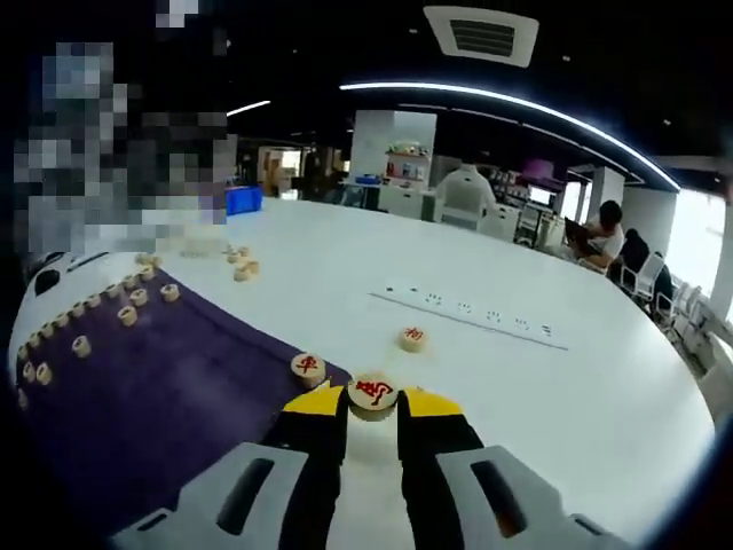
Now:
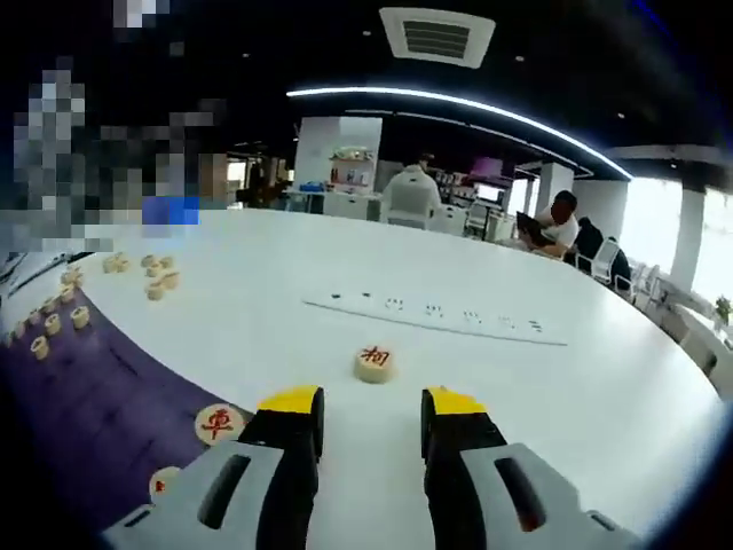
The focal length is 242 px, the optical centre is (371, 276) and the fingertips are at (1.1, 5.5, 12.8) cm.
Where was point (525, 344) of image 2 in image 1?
[536, 345]
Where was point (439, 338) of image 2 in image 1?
[465, 330]
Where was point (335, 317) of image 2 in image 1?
[386, 305]
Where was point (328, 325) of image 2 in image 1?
[381, 310]
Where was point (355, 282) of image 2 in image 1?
[405, 276]
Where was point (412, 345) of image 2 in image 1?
[442, 331]
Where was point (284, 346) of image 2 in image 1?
[348, 322]
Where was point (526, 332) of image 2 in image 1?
[538, 335]
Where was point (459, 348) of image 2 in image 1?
[477, 339]
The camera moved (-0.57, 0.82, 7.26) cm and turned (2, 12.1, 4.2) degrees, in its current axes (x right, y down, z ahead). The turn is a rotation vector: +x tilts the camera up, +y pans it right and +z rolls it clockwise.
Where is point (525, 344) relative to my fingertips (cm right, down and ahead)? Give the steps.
Same point in image 1: (536, 345)
Lens distortion: too large to triangulate
Depth by eye: about 19.8 cm
Right of the camera: about 15.2 cm
Down from the camera: about 6.7 cm
From the fingertips = (right, down, depth) - fingertips = (15.2, 6.7, 19.8) - (1.1, 5.5, 12.8) = (14.1, 1.2, 7.0) cm
Between the fingers? no
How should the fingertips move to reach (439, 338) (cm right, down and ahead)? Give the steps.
Same point in image 1: (465, 330)
Lens distortion: too large to triangulate
Depth by eye: about 20.1 cm
Right of the camera: about 5.9 cm
Down from the camera: about 5.4 cm
From the fingertips = (right, down, depth) - fingertips = (5.9, 5.4, 20.1) - (1.1, 5.5, 12.8) = (4.8, -0.1, 7.3) cm
Between the fingers? no
